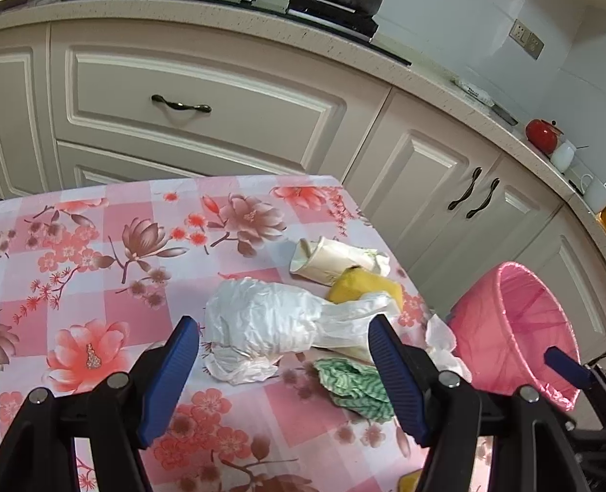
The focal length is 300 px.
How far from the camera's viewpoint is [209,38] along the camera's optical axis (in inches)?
16.08

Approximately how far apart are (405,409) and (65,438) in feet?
0.34

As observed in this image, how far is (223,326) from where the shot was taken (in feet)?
0.62

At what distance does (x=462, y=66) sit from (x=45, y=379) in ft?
4.38

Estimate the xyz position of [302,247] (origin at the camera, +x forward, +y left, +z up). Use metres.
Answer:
(0.326, 0.001, -0.002)

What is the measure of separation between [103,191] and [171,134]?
32.2cm

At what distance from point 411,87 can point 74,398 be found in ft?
1.82

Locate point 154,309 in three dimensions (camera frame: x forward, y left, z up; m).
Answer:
(0.228, 0.125, -0.055)

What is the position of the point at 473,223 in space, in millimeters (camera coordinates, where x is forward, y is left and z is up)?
(680, -441, 57)

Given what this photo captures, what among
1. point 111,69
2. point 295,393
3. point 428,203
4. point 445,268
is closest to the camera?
point 295,393

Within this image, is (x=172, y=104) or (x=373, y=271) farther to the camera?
(x=172, y=104)

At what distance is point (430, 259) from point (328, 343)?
2.214 feet

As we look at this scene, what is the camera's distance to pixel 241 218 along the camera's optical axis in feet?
1.10

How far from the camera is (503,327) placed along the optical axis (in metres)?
0.27

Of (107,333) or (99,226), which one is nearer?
(107,333)

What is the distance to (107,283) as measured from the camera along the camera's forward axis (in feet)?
0.73

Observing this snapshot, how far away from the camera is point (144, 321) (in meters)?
0.22

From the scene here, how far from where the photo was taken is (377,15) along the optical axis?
0.78 metres

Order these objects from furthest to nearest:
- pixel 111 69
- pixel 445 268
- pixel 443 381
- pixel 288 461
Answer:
pixel 445 268
pixel 111 69
pixel 288 461
pixel 443 381

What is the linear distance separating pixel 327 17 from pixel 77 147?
68.7 cm

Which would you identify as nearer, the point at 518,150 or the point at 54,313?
the point at 54,313

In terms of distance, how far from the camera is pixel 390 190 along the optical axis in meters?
0.63

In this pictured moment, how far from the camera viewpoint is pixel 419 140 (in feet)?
1.78
